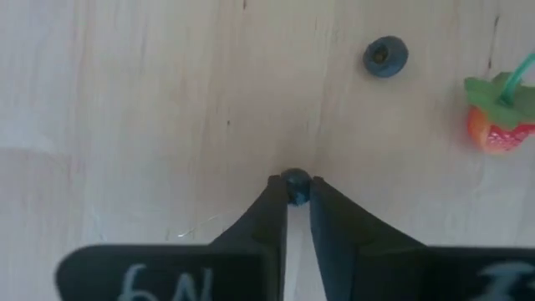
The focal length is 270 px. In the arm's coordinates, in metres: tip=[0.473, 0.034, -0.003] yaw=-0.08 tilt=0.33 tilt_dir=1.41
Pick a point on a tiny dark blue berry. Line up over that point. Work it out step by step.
Tiny dark blue berry: at (294, 183)
Going straight down, the gripper lands at: (292, 195)
Gap right in the picture ~ 0.001 m
Gap up in the picture ~ 0.006 m
Picture right, in the arm's axes = (cos(yaw), sin(yaw)) = (cos(-0.08), sin(-0.08)) = (0.997, -0.080)
Picture up, in the arm's axes = (-sin(yaw), cos(yaw)) = (0.080, 0.997)
Move = gap right * picture right + gap up * picture up = 0.001 * (0.997, -0.080) + 0.006 * (0.080, 0.997) = (0.001, 0.006) m
New position = tip + move = (0.473, 0.034) + (0.001, 0.006) = (0.474, 0.040) m
Length of the move = sqrt(0.001**2 + 0.006**2) = 0.006 m
Lined up before moving (within 0.02 m)? 0.006 < 0.02, so yes
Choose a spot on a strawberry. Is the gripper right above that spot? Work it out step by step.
Strawberry: at (499, 125)
Going straight down, the gripper lands at: (292, 195)
Gap right in the picture ~ 0.068 m
Gap up in the picture ~ 0.028 m
Picture right, in the arm's axes = (cos(yaw), sin(yaw)) = (cos(-0.08), sin(-0.08)) = (0.997, -0.080)
Picture up, in the arm's axes = (-sin(yaw), cos(yaw)) = (0.080, 0.997)
Move = gap right * picture right + gap up * picture up = 0.068 * (0.997, -0.080) + 0.028 * (0.080, 0.997) = (0.070, 0.022) m
New position = tip + move = (0.473, 0.034) + (0.070, 0.022) = (0.543, 0.056) m
Length of the move = sqrt(0.070**2 + 0.022**2) = 0.073 m
Lined up (within 0.02 m)? 0.073 >= 0.02, so no
